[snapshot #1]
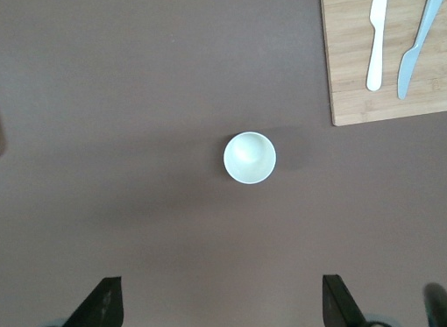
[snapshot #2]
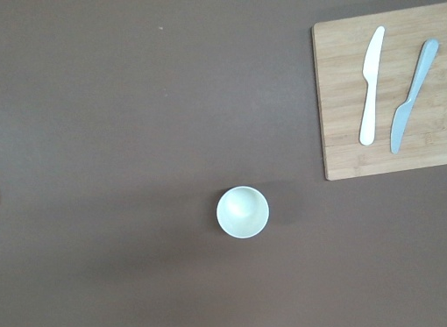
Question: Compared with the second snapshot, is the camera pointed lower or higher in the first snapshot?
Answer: lower

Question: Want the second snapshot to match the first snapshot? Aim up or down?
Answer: down

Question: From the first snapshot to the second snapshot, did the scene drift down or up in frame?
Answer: down

